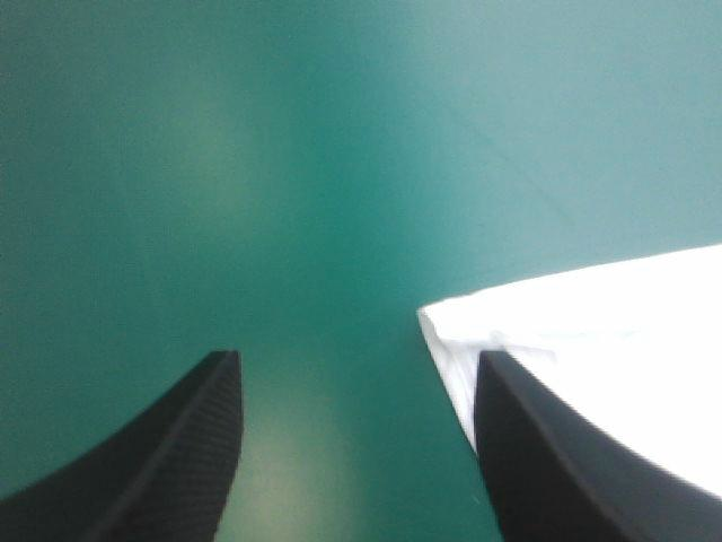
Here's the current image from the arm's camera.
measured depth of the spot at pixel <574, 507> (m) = 0.071
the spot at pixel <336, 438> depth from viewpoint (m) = 0.294
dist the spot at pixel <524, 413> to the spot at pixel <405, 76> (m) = 0.252
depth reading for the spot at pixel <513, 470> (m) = 0.095
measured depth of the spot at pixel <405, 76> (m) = 0.312
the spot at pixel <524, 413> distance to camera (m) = 0.090
